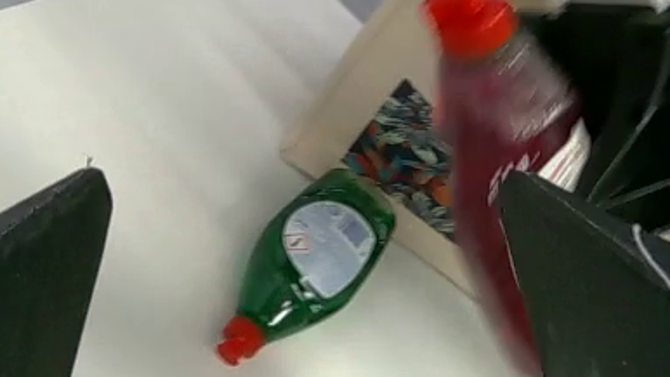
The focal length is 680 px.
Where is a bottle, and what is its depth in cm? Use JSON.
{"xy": [320, 247], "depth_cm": 55.5}
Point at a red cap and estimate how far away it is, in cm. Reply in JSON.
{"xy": [474, 18], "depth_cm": 24.5}
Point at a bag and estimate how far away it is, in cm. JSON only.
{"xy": [370, 120], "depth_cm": 62.9}
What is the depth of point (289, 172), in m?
0.651
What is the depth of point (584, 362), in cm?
10.5
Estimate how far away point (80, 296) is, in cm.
13.2
